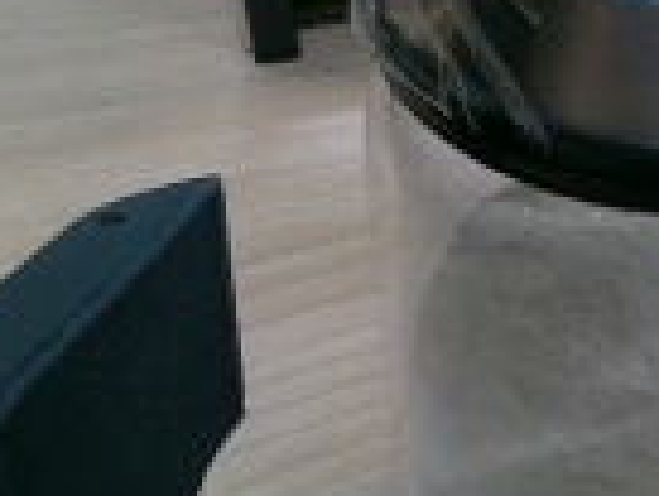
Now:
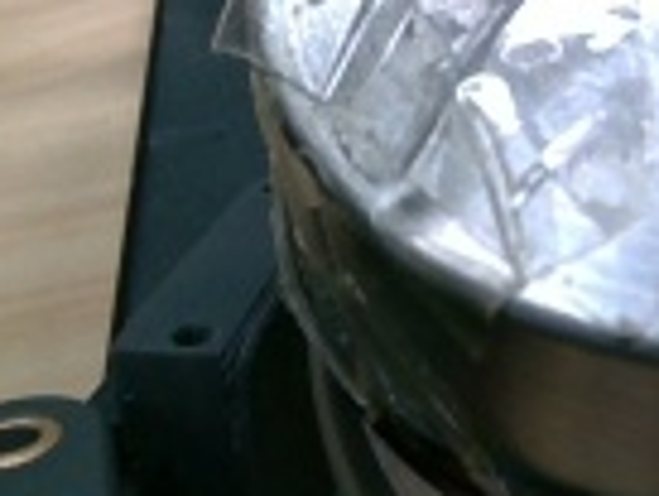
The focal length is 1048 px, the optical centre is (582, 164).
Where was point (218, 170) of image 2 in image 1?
out of view
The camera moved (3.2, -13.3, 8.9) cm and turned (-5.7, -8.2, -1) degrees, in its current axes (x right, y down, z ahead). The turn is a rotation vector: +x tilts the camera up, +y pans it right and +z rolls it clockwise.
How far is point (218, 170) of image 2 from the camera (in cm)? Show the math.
In image 1: out of view, so can't triangulate
Estimated depth ≈ 21.3 cm
